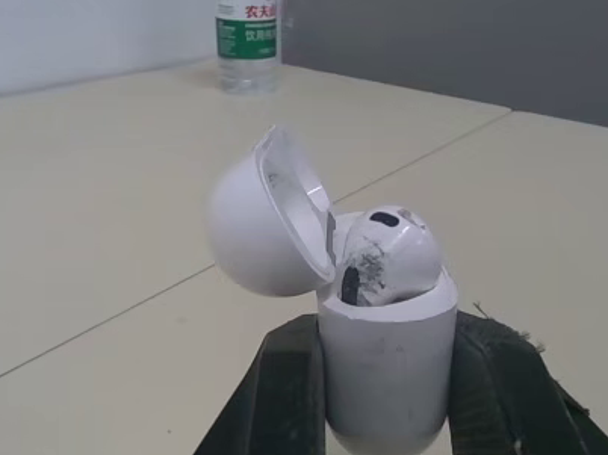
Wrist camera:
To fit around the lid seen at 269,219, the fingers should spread 18 millimetres.
